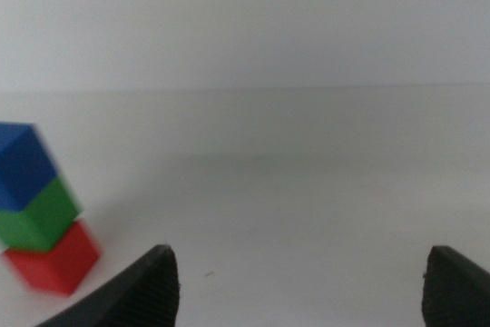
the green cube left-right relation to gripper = left
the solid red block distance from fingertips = 326 mm
